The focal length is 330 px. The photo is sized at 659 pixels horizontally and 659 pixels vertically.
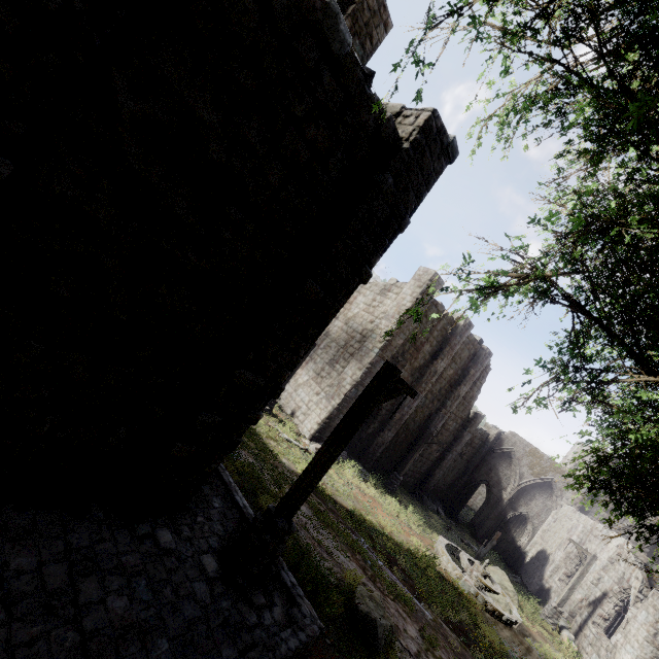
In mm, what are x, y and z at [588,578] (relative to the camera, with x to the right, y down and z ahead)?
(15903, 15271, 20234)

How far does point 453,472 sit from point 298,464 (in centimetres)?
2118

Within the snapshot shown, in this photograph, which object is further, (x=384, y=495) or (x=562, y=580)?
(x=562, y=580)

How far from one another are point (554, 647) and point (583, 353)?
20054mm

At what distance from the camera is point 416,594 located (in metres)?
11.2

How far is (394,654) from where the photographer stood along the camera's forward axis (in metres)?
7.71

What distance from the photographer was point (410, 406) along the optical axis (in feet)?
73.9

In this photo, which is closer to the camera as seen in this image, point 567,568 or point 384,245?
point 384,245

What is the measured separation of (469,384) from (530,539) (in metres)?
16.6

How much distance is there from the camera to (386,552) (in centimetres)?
1264

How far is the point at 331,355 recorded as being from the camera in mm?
21938

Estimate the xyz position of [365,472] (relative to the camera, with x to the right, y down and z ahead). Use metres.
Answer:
(2.22, 8.91, 20.59)

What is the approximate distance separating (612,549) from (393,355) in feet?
58.3

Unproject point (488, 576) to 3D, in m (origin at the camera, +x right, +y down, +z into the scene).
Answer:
(7.36, 11.40, 15.23)

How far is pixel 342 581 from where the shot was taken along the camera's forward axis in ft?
29.9

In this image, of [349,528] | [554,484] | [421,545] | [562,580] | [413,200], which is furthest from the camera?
[554,484]

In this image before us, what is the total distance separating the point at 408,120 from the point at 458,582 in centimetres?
1738

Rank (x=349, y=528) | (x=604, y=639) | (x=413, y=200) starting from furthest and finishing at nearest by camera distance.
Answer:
1. (x=604, y=639)
2. (x=349, y=528)
3. (x=413, y=200)

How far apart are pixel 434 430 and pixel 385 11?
23.9m

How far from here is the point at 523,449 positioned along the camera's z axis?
30.5 metres

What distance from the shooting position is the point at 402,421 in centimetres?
2267

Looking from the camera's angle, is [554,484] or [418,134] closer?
[418,134]

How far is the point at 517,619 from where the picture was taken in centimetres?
1407
